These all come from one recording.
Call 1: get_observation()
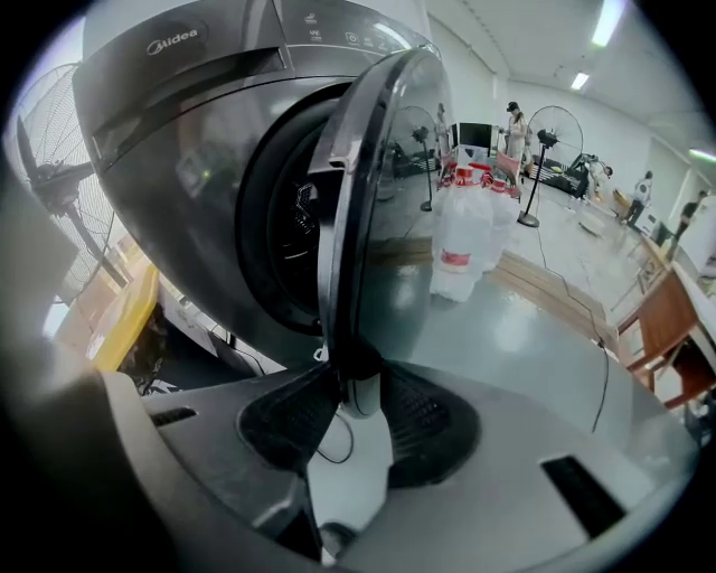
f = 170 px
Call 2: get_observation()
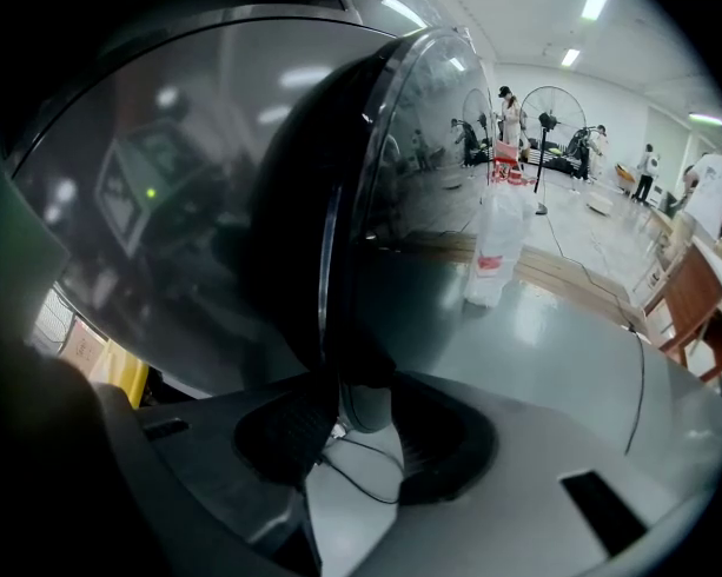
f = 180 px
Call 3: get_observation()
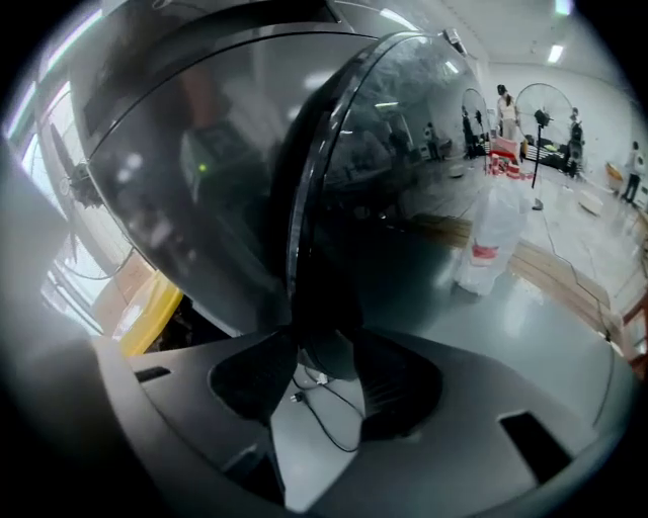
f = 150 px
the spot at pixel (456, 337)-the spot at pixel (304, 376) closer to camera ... The spot at pixel (456, 337)
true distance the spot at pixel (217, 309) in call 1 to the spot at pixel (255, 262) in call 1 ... 80 mm
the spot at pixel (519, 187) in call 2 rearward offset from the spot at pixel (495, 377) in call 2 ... 109 mm
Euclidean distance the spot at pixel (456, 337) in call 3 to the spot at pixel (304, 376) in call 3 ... 590 mm
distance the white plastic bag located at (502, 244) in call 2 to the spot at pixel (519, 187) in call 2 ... 453 mm
